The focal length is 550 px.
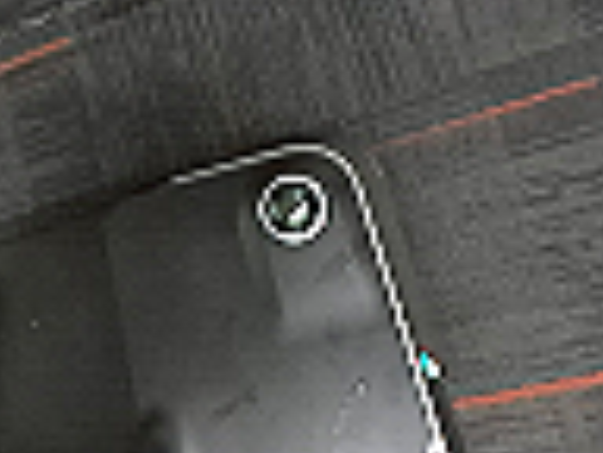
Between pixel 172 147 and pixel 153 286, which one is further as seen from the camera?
pixel 172 147

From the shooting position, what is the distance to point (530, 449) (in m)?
0.673

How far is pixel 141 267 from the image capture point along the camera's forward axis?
1.527 ft

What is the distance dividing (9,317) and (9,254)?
0.221 feet

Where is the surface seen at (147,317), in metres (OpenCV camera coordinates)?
(-0.132, 0.078, 0.456)

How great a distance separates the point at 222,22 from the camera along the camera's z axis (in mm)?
750

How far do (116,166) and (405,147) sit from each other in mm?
398

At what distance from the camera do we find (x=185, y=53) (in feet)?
2.479

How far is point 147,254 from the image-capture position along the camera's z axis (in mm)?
467

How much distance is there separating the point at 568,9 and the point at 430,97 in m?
0.180

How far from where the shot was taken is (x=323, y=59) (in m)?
0.728

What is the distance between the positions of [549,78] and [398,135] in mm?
180

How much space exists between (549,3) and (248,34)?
36.7cm

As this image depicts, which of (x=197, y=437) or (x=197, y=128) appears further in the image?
(x=197, y=128)

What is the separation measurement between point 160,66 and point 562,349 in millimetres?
626

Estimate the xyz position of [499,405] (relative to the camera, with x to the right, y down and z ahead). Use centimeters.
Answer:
(23.1, 21.2, 68.0)

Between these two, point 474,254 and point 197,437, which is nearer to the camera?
point 197,437

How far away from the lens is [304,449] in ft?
1.361

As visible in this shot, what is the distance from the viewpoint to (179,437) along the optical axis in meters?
0.433

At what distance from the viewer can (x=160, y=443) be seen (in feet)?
1.422

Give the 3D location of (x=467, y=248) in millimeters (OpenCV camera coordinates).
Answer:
(198, 27, 694)
